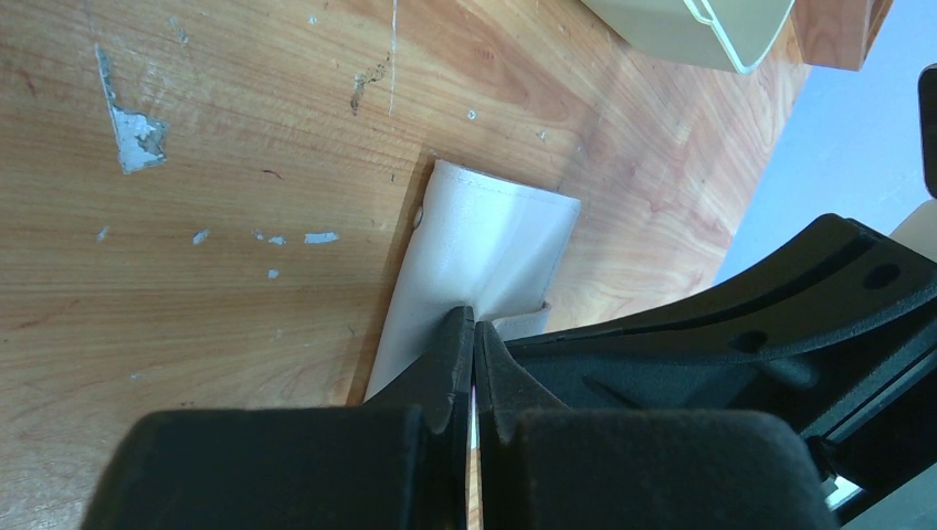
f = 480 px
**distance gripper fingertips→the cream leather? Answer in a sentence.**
From the fingertips, the distance to the cream leather comes to 31 millimeters.

